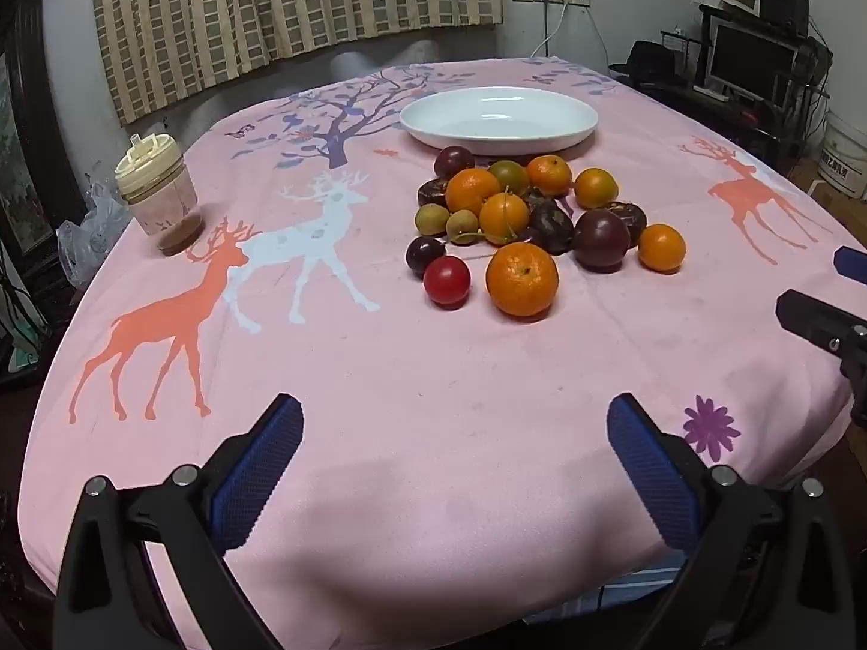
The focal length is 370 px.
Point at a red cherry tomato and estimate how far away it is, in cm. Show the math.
Location: (447, 280)
Opposite edges: (447, 255), (447, 305)
Size in pixels = 305 - 255 = 50 px
True size ≈ 3.1 cm
Distance = focal length * true size / size in pixels = 370 * 3.1 / 50 = 22.9 cm
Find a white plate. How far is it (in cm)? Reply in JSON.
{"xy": [487, 120], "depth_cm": 47.9}
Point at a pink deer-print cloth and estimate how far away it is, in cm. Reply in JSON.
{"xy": [453, 494], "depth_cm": 14.7}
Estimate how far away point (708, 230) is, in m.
0.27
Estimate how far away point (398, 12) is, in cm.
95.5
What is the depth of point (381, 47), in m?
1.06
